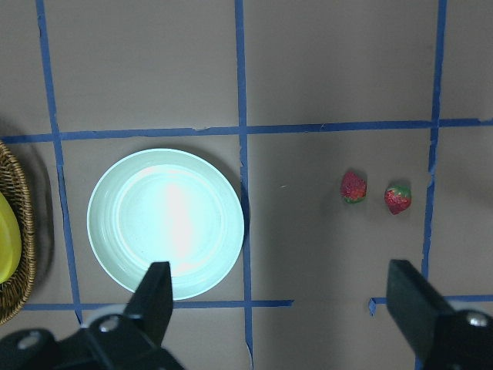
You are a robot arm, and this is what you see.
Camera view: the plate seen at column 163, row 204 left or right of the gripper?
Left
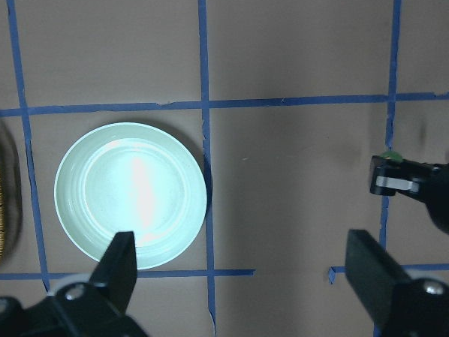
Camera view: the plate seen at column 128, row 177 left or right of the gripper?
Left
